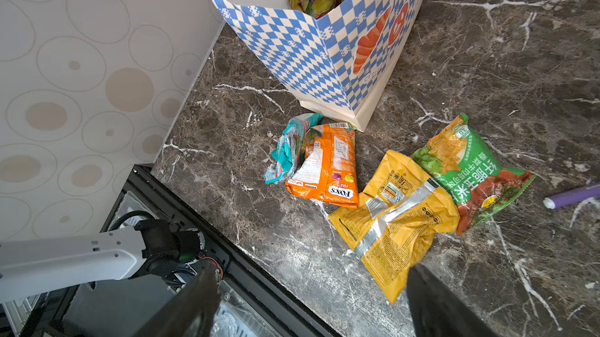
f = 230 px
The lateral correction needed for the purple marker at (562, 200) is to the right.
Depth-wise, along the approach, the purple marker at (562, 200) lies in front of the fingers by 19.8 cm.
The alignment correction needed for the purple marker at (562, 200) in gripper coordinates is 34.7 cm right and 11.7 cm down.
